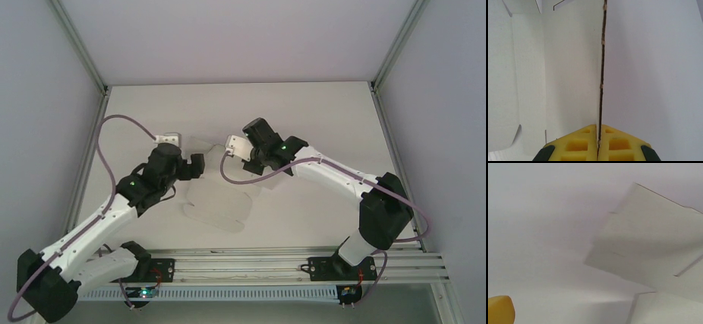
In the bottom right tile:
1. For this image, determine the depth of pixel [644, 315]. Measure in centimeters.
26.9 centimeters.
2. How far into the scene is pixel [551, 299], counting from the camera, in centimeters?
26.7 centimeters.
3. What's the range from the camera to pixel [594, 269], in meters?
0.287 meters.
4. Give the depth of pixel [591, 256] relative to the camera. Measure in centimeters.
29.4 centimeters.
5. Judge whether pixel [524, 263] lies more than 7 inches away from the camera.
Yep.
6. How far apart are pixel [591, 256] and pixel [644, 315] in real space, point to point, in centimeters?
10.7 centimeters.
